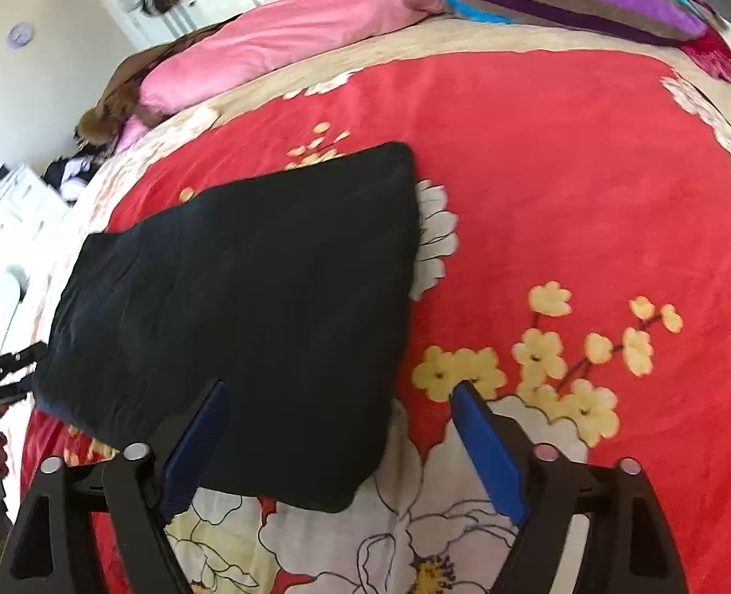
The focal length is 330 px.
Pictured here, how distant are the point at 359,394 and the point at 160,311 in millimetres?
165

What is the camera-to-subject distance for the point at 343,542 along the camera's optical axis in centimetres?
11.6

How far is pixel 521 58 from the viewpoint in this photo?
290mm

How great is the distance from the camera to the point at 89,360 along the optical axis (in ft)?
0.678

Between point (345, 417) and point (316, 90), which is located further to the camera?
point (316, 90)

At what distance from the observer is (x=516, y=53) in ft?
0.989

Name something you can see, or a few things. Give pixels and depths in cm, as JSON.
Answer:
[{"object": "pink pillow", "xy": [290, 26], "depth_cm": 50.5}]

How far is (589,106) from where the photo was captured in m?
0.213

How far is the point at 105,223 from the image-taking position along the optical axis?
46.7 centimetres

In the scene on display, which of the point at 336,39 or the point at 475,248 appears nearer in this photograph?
the point at 475,248

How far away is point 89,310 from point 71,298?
81mm

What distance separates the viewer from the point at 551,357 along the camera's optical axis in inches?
5.35

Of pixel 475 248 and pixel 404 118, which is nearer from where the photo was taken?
pixel 475 248

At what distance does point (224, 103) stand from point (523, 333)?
71.4 cm

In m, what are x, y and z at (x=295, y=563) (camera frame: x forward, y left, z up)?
(0.115, 0.030, -0.126)

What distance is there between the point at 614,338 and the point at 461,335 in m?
0.082

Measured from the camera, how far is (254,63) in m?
0.562

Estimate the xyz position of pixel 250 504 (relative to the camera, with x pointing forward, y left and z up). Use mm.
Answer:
(139, 58, -108)
